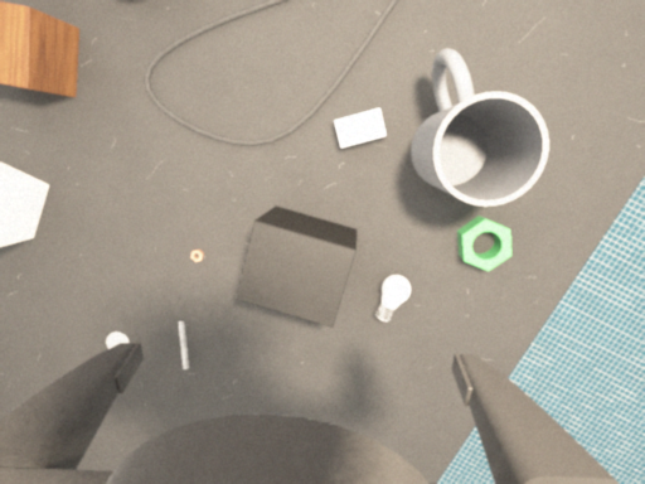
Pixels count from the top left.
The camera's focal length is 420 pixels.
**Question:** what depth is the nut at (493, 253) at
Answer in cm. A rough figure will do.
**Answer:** 36

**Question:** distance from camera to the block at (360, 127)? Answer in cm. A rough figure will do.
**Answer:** 34

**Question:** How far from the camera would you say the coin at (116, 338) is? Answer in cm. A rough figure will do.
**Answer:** 42

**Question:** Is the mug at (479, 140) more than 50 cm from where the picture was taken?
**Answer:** No

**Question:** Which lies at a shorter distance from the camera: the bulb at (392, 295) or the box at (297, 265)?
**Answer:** box

